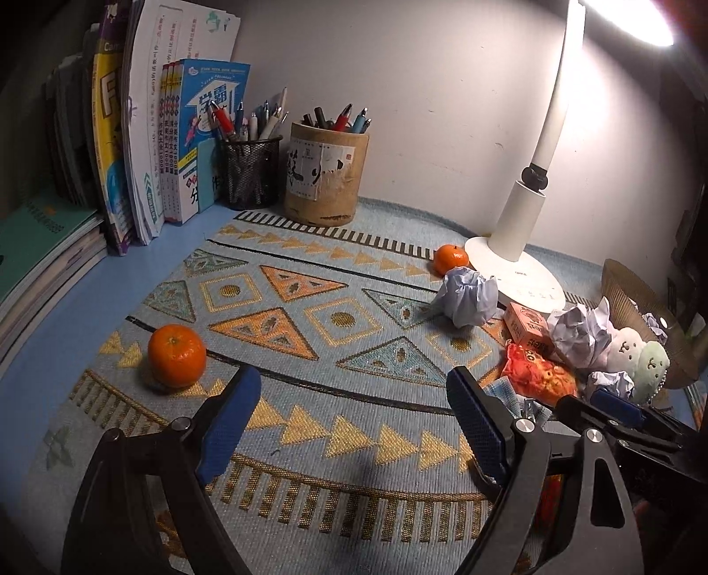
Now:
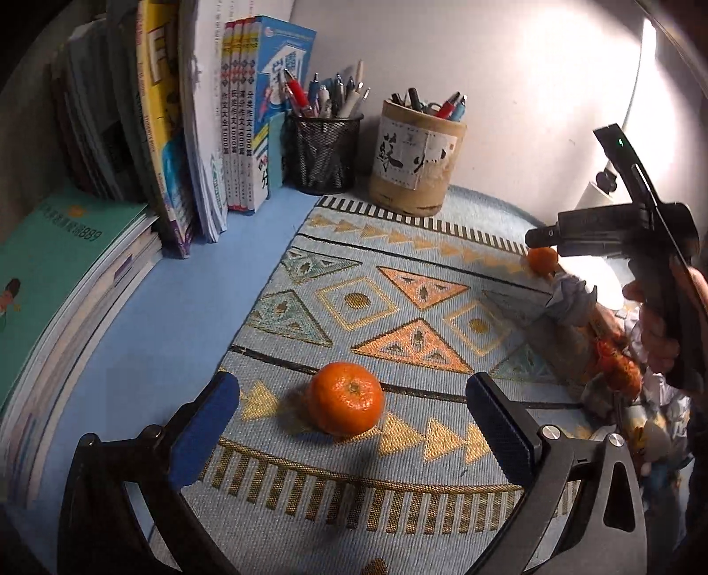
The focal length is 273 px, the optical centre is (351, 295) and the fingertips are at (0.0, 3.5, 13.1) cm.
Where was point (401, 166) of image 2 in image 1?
[302, 179]
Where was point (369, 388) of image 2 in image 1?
[189, 345]
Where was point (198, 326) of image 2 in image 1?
[113, 302]
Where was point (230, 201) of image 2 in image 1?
[166, 213]
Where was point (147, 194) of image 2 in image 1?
[99, 202]
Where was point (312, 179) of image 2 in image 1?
[236, 197]
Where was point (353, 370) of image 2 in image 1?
[182, 330]
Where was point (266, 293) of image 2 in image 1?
[164, 281]
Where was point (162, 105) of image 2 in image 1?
[110, 133]
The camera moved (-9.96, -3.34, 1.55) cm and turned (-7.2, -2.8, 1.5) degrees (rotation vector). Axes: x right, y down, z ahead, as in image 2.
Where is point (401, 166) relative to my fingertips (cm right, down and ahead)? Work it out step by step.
Match in image 1: (302, 179)
Lens distortion: too large to triangulate
Depth by eye ~ 26.3 cm
Right of the camera ~ 5.4 cm
Down from the camera ~ -13.7 cm
Offset = (right, down, depth) - fingertips = (5.4, -13.7, 26.3) - (0.0, 3.5, 13.1) = (5.4, -17.2, 13.2) cm
Between the fingers? no
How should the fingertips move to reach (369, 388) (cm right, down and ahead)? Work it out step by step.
Match in image 1: (189, 345)
Lens distortion: too large to triangulate
Depth by eye ~ 13.1 cm
Right of the camera = (x - centre x) * depth / focal length = (369 - 351) * 13.1 / 273 = 0.9 cm
Down from the camera = (y - centre y) * depth / focal length = (388 - 295) * 13.1 / 273 = 4.5 cm
Offset = (right, down, depth) - fingertips = (0.9, 4.5, 13.1) - (0.0, 3.5, 13.1) = (0.9, 1.0, 0.0) cm
Between the fingers? maybe
